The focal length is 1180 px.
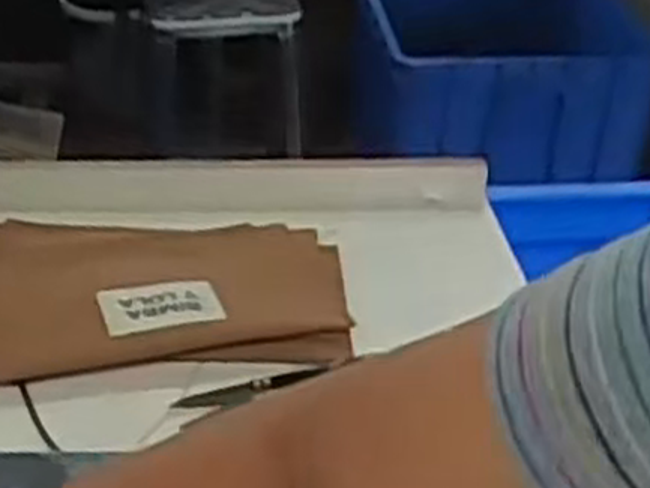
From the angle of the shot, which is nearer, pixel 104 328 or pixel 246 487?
pixel 246 487

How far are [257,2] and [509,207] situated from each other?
1.434 metres

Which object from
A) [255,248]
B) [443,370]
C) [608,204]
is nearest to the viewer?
[443,370]

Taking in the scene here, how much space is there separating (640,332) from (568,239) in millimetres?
574

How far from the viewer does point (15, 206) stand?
26.92 inches

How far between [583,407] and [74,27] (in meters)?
2.619

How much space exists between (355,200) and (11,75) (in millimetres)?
2269

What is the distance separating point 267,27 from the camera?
2195 millimetres

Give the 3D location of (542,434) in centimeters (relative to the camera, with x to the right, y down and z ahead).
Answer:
(5.0, 4.4, 28.3)

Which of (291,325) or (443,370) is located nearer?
(443,370)

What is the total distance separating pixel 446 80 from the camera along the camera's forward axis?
235.2 cm

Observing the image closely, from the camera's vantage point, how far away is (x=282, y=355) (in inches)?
22.32

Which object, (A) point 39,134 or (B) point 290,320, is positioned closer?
(B) point 290,320

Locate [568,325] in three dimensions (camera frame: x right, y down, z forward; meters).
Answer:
(0.056, 0.019, 0.290)

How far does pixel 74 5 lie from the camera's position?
2.717 m

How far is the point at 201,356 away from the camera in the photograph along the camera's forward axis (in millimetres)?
563

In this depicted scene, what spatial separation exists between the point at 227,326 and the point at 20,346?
101 millimetres

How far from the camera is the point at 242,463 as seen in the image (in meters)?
0.325

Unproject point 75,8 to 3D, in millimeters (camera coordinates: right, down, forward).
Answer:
(-579, -551, 2733)

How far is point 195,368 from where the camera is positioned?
553 millimetres

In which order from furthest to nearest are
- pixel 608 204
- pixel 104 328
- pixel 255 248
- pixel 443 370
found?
pixel 608 204 > pixel 255 248 > pixel 104 328 > pixel 443 370

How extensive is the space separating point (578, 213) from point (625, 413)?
0.581 metres

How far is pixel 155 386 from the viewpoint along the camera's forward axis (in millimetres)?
543
